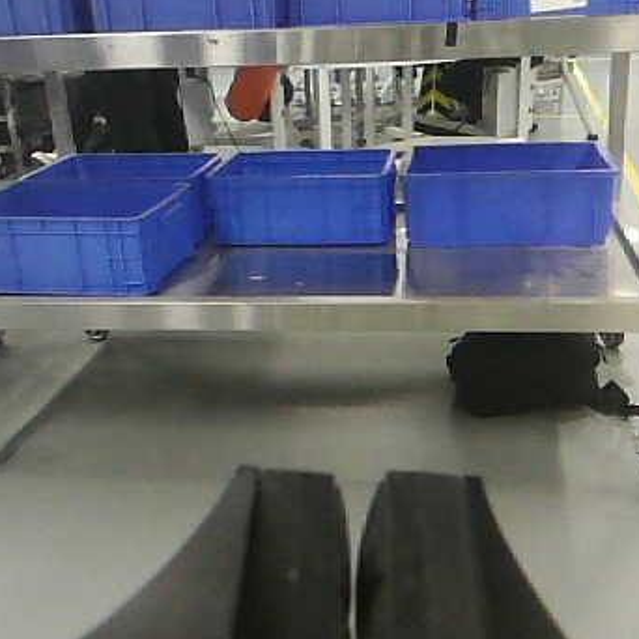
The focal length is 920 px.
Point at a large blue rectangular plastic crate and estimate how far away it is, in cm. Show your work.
Position in the image: (473, 195)
Edges: (406, 194), (613, 194)
Apparent span = 613 − 406 = 207 px
Physical span ≈ 42.8 cm
Depth = focal length × physical span / apparent span = 920 × 42.8 / 207 = 190.2 cm
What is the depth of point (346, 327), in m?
1.70
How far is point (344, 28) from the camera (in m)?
1.54
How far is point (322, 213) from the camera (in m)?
2.03
